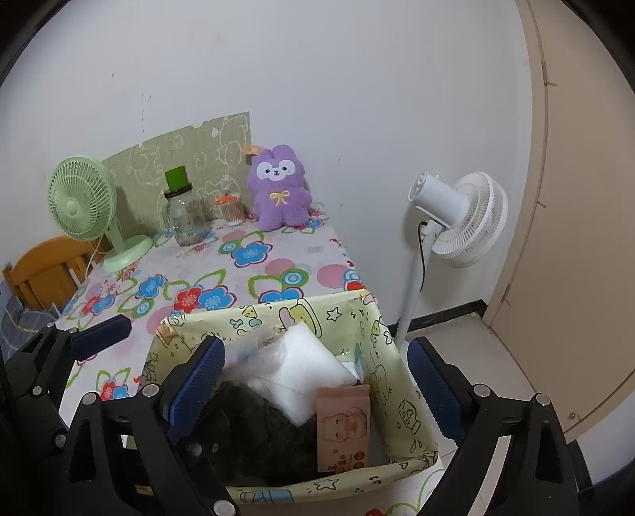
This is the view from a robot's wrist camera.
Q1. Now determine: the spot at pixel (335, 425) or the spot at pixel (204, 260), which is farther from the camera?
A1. The spot at pixel (204, 260).

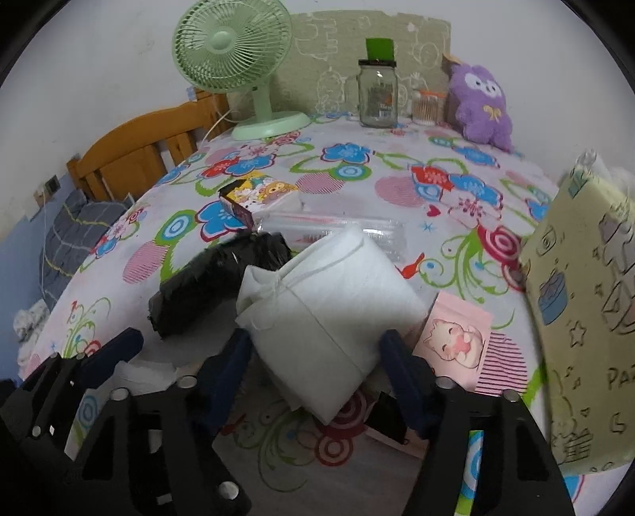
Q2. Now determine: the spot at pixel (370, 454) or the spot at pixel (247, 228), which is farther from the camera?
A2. The spot at pixel (247, 228).

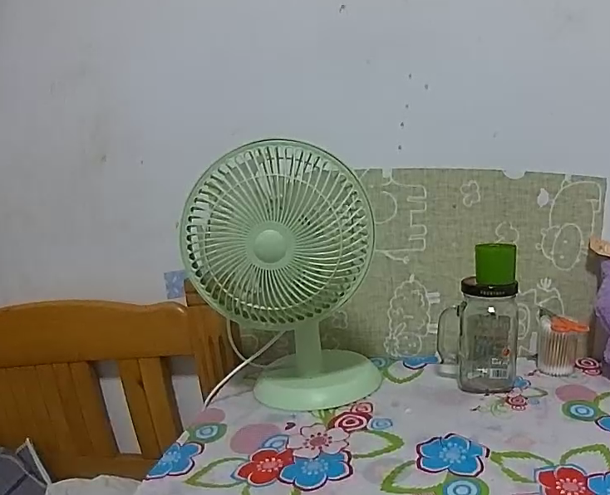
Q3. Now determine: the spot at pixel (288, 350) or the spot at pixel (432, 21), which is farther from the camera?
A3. The spot at pixel (288, 350).

